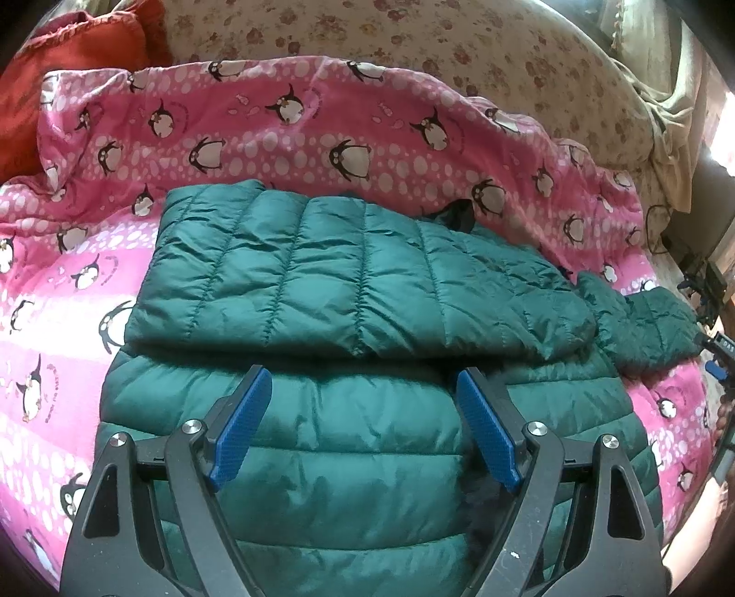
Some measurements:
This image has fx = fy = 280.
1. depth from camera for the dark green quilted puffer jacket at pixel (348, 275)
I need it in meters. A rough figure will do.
0.17 meters.
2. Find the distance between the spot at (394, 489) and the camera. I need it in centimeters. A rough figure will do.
11 centimeters.
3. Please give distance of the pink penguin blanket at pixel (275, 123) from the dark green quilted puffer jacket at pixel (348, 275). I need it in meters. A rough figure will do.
0.25 meters.
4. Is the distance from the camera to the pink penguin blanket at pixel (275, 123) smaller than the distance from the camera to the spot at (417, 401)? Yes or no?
No.
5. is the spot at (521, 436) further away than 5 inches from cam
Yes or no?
No.
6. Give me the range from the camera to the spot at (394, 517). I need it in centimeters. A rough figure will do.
10 centimeters.
